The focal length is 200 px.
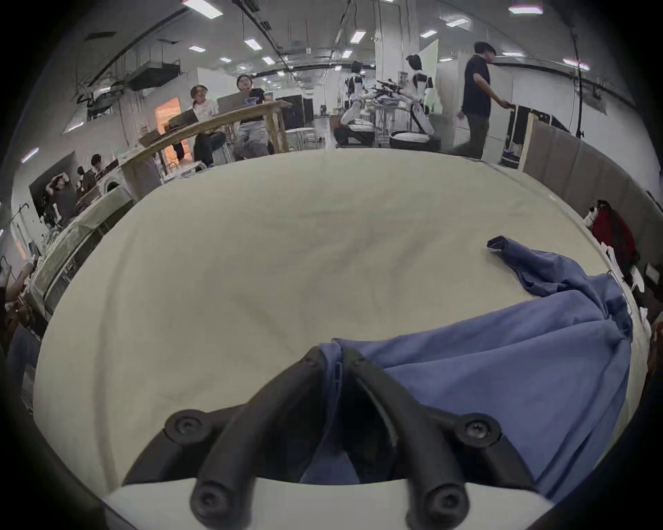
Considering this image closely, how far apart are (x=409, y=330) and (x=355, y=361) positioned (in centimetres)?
8.1

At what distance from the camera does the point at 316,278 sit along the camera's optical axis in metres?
0.201

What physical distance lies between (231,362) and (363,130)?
3.505 meters

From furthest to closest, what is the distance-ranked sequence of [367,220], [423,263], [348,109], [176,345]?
[348,109], [367,220], [423,263], [176,345]

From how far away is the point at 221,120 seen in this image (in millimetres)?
1028

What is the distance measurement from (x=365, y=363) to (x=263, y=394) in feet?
0.166

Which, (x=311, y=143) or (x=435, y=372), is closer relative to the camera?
(x=435, y=372)

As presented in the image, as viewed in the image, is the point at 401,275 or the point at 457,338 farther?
the point at 401,275

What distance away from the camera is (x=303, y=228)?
0.882 ft

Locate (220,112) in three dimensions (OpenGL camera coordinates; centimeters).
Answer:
(-99.8, 137.6, -121.8)

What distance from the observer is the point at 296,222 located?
0.284 meters

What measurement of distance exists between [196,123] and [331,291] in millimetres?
1750

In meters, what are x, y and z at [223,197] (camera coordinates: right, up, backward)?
(-0.251, 0.157, -0.393)

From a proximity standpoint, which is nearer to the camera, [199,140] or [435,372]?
[435,372]

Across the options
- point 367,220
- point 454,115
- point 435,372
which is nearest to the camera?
point 435,372

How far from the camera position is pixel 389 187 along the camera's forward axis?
0.371 meters

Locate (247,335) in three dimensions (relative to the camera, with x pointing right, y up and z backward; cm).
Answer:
(-7.5, -6.2, -15.6)

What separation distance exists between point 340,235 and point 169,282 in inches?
9.57

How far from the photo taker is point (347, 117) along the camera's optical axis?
270.2 cm

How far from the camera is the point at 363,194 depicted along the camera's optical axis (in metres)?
0.345

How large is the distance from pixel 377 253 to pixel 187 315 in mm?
226

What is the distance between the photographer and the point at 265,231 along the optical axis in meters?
0.271

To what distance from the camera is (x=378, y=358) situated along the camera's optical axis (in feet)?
0.397
